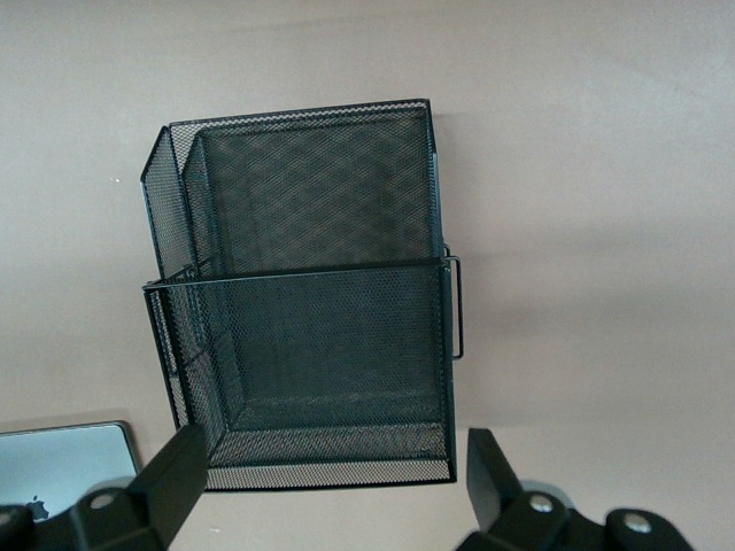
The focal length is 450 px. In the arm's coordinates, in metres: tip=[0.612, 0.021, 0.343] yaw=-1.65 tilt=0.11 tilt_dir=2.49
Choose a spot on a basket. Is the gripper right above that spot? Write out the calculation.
Basket: at (325, 364)
Where the gripper would land: (376, 266)
Error right in the picture: about -0.061 m
Error up in the picture: about -0.118 m
Picture right, in the arm's axes = (cos(yaw), sin(yaw)) = (cos(-1.65), sin(-1.65)) = (-0.079, -0.997)
Picture up, in the arm's axes = (-sin(yaw), cos(yaw)) = (0.997, -0.079)
Move = error right * picture right + error up * picture up = -0.061 * (-0.079, -0.997) + (-0.118) * (0.997, -0.079) = (-0.113, 0.070) m
New position = tip + move = (0.612, 0.021) + (-0.113, 0.070) = (0.499, 0.091) m
Distance to move = sqrt((-0.113)^2 + 0.070^2) = 0.133 m
Lined up (within 0.02 m)? 0.133 >= 0.02, so no
